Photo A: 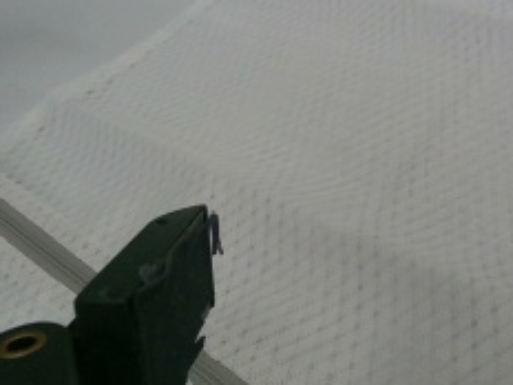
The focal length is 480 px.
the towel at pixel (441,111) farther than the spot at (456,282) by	2in
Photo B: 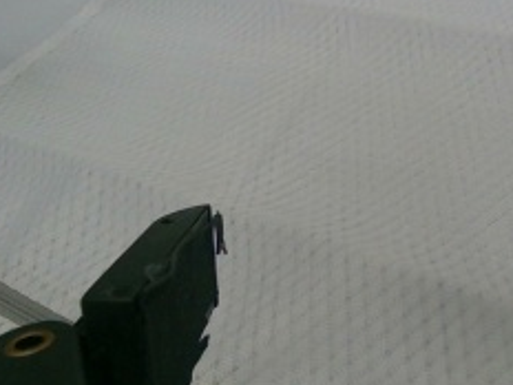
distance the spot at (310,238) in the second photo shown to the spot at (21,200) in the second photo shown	6in
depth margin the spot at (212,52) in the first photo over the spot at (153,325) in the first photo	9in
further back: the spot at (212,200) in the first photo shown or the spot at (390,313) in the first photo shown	The spot at (212,200) in the first photo shown
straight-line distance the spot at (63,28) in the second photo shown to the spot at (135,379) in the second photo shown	13in
